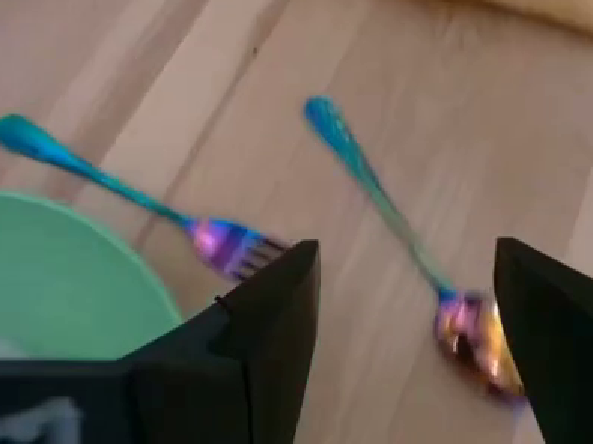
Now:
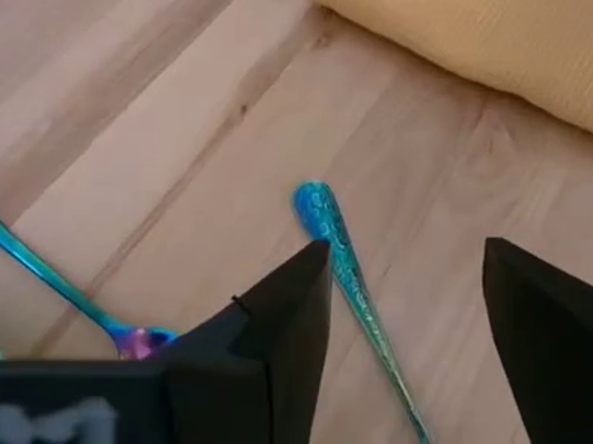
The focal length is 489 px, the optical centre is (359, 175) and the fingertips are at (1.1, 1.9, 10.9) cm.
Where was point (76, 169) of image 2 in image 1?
[137, 117]
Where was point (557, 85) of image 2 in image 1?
out of view
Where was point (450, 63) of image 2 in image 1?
out of view
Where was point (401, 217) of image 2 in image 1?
[392, 111]
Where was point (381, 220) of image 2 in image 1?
[377, 116]
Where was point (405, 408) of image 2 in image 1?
[411, 248]
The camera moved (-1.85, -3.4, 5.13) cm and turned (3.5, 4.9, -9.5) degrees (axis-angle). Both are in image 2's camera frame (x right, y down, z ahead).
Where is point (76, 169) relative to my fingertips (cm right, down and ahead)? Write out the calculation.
Match in image 1: (137, 117)
Lens distortion: small
Corrected for the turn = (137, 117) rotated by (-3.5, -4.9, 9.5) degrees = (97, 105)
Disparity in y = 105 − 169 = -64 px
Pixels from centre = 105 − 175 = -70 px
Depth = (focal length × move down − pixels from centre × move ahead) ÷ disparity = (489 × (-3.4) − (-70) × 5.13) ÷ (-64) = (-1662.6 − (-359.1)) ÷ (-64) = -1303.5 ÷ (-64) = 20.4 cm
Right of the camera ≈ -12.0 cm
Down from the camera ≈ -0.3 cm
From the fingertips = (right, down, depth) − fingertips = (-12.0, -0.3, 20.4) − (1.1, 1.9, 10.9) = (-13.1, -2.2, 9.5) cm
Between the fingers? no
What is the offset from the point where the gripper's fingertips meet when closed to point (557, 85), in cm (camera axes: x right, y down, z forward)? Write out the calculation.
Match in image 1: out of view, so can't triangulate
Depth ≈ 22.5 cm
Right of the camera = (x − centre x) × depth ÷ focal length = (557 − 359) × 22.5 ÷ 489 = 9.1 cm
Down from the camera = (y − centre y) × depth ÷ focal length = (85 − 175) × 22.5 ÷ 489 = -4.1 cm
From the fingertips = (right, down, depth) − fingertips = (9.1, -4.1, 22.5) − (1.1, 1.9, 10.9) = (8.0, -6.0, 11.6) cm
Between the fingers? no
